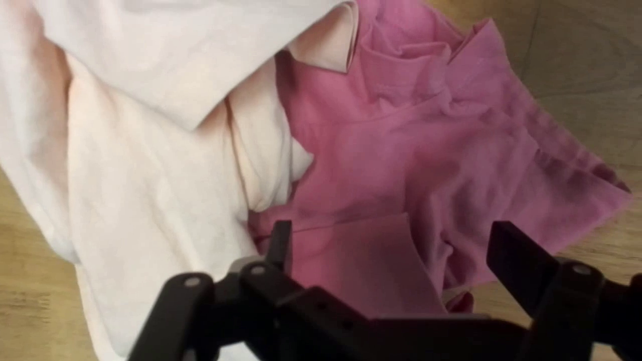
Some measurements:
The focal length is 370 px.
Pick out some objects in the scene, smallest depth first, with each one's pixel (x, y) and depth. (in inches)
1. cream cloth garment: [148, 185], 6.7 in
2. pink cloth garment: [430, 122], 7.6 in

